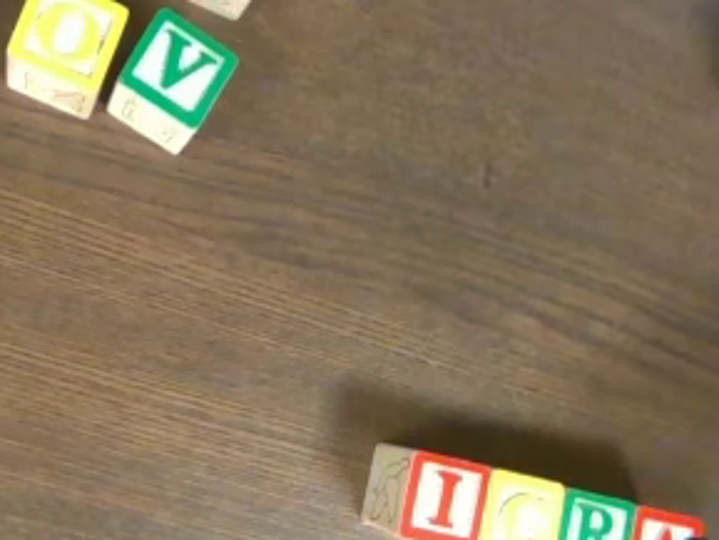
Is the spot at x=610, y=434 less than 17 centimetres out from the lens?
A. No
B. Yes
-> A
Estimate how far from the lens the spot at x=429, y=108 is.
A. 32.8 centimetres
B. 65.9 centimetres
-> A
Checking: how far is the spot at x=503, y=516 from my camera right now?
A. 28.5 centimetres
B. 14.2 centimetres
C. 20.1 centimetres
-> A
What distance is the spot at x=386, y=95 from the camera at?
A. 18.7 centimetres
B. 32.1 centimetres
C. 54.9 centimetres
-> B
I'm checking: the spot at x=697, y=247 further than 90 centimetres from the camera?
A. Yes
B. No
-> B
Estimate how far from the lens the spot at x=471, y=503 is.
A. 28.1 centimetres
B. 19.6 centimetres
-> A
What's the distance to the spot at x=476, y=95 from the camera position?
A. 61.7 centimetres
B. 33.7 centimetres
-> B
